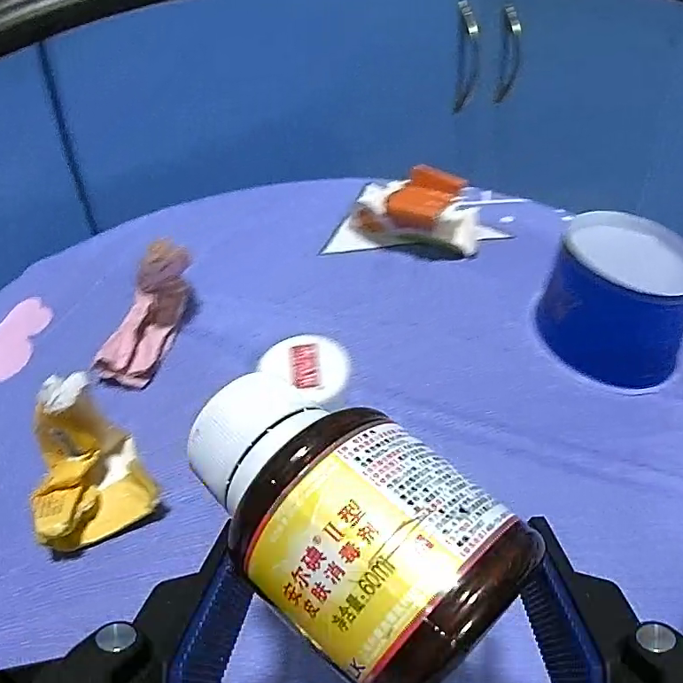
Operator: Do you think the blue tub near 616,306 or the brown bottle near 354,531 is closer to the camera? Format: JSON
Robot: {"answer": "brown bottle"}
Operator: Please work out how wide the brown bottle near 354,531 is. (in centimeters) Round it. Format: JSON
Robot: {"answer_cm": 4}
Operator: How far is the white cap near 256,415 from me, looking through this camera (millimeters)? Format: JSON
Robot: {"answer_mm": 103}
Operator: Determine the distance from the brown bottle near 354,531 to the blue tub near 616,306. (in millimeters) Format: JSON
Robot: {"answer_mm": 177}
